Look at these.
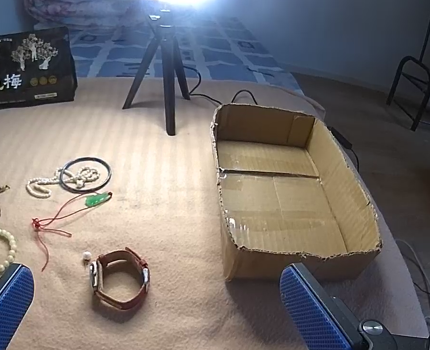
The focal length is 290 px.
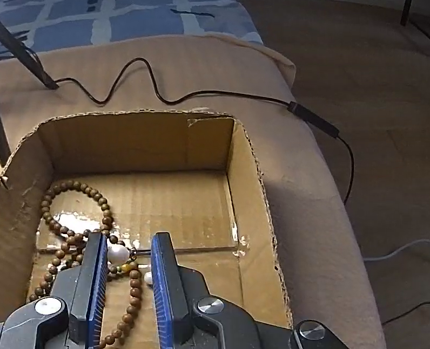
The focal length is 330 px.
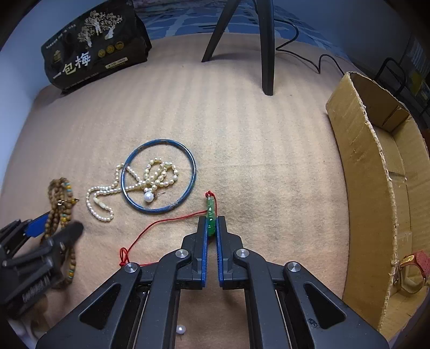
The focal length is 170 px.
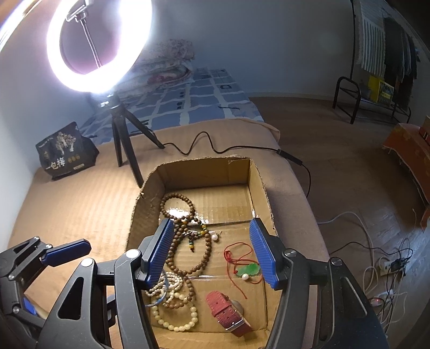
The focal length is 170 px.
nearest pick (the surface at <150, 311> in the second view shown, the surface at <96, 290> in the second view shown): the surface at <96, 290> in the second view shown
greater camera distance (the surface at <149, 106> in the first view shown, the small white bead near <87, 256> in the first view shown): the surface at <149, 106> in the first view shown
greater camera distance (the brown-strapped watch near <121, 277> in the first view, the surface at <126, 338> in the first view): the brown-strapped watch near <121, 277> in the first view
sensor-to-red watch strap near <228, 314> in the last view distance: 4 in
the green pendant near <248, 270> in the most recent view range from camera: 7 in
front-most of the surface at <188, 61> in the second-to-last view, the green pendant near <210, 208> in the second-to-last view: the green pendant near <210, 208> in the second-to-last view
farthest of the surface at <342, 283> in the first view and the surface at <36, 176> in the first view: the surface at <36, 176> in the first view
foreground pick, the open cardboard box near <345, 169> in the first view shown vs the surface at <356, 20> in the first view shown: the open cardboard box near <345, 169> in the first view shown
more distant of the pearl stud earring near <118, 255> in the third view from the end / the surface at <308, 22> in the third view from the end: the surface at <308, 22> in the third view from the end
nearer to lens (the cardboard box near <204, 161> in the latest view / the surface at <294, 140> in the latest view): the cardboard box near <204, 161> in the latest view
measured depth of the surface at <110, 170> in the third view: 6 in
